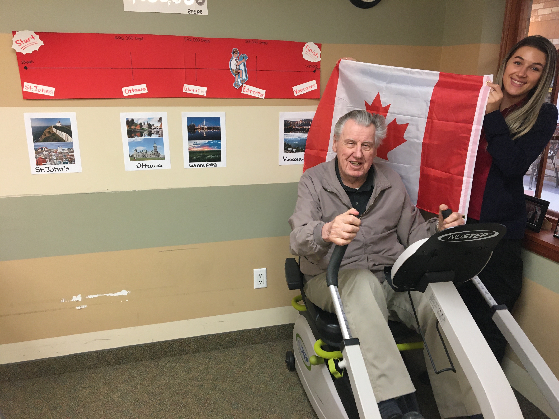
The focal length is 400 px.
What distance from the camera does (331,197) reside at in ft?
5.86

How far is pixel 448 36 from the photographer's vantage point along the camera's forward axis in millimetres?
2227

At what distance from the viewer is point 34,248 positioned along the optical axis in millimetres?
1997

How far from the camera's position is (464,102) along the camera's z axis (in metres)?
1.69

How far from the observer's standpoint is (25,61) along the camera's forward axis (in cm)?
178

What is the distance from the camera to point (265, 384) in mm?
2111

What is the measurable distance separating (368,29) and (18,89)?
1.75 m

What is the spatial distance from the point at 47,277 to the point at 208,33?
148cm

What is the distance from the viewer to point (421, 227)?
1850mm

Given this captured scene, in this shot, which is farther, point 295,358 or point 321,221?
point 295,358

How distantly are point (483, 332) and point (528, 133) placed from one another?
3.00 feet

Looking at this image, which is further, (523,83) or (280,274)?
(280,274)

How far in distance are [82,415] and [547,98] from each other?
8.76 ft

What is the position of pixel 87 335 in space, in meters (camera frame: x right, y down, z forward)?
(-1.05, 0.69, 2.17)

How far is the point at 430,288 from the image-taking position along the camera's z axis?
4.42 feet

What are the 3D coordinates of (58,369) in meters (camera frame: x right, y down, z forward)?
(-1.21, 0.88, 2.17)

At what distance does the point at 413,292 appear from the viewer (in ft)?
5.57

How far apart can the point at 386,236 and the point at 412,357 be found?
0.91 metres

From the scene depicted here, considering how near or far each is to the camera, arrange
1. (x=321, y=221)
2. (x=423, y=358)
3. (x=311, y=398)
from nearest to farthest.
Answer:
(x=321, y=221) < (x=311, y=398) < (x=423, y=358)

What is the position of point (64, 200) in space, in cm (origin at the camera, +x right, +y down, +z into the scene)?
(-107, -5, 197)

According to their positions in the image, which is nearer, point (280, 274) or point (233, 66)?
point (233, 66)

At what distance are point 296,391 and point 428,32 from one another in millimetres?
2090

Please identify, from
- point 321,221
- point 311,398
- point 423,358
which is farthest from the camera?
point 423,358
